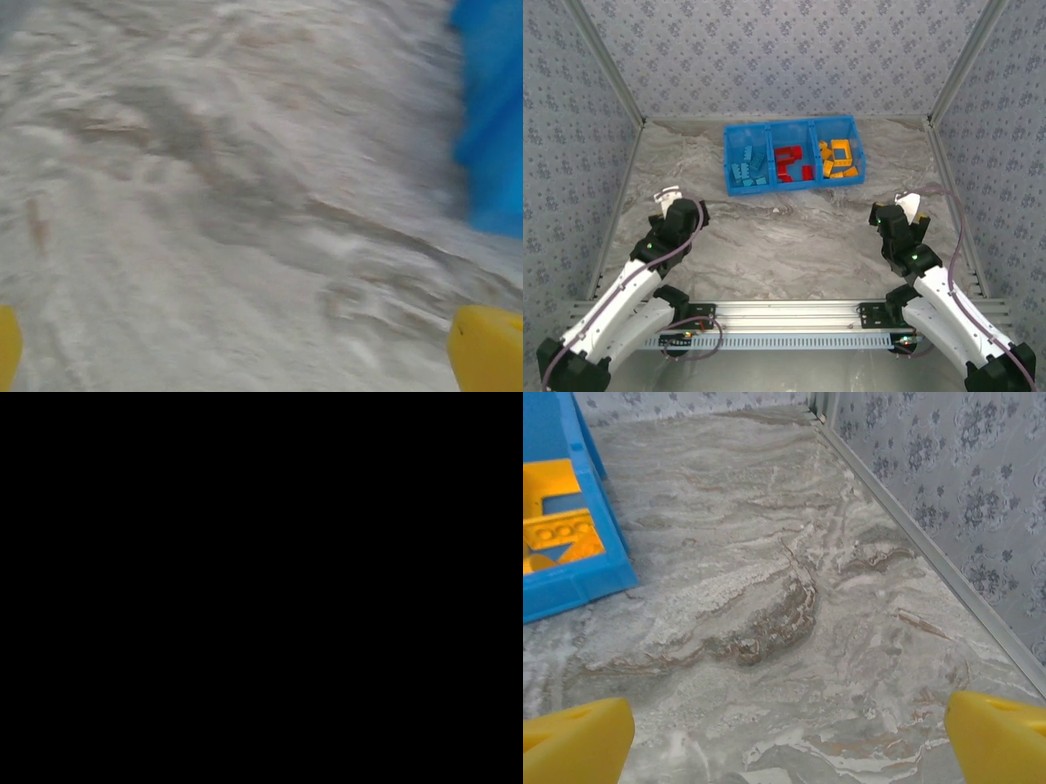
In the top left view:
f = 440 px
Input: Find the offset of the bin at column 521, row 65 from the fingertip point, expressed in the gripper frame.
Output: right 15.0 centimetres / up 2.2 centimetres / forward 15.8 centimetres
